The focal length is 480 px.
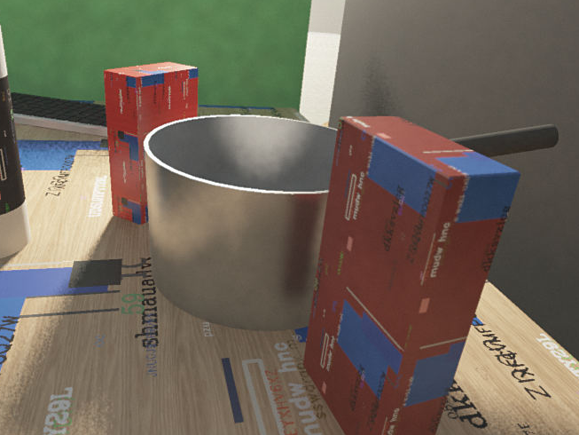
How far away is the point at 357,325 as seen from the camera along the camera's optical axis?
10.36 inches

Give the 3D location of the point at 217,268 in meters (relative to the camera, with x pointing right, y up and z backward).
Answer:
(-0.051, -0.037, -0.346)

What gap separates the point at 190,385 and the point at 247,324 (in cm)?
6.8

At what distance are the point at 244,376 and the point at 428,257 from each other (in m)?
0.17

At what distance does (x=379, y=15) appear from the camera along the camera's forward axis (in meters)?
0.86

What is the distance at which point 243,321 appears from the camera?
36.3 centimetres

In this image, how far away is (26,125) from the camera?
0.76m

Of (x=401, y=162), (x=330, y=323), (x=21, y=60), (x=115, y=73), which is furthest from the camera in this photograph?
(x=21, y=60)

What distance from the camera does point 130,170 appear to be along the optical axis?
18.81 inches

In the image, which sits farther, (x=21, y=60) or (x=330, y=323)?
(x=21, y=60)

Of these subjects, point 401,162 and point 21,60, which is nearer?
point 401,162

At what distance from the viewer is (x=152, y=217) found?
375 mm

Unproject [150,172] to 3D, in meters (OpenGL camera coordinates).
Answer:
(-0.104, 0.033, -0.359)

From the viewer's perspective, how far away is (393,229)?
8.89 inches

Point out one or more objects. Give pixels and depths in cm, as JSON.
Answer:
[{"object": "box", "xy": [136, 117], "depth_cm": 45.1}, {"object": "pot", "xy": [253, 232], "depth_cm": 32.8}]

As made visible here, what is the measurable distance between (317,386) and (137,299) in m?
0.16

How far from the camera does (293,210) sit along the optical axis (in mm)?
323

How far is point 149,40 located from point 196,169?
550 mm
